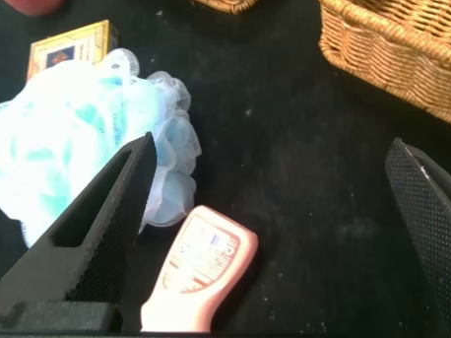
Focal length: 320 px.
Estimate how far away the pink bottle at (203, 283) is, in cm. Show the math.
True size: about 5.1 cm
Endpoints: (163, 264), (227, 295)
Size in pixels = sqrt((227 - 163)^2 + (295 - 264)^2) = 71 px
Depth = focal length * true size / size in pixels = 320 * 5.1 / 71 = 23.0 cm
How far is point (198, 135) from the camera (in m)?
0.275
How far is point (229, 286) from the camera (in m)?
0.214
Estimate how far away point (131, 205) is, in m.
0.099
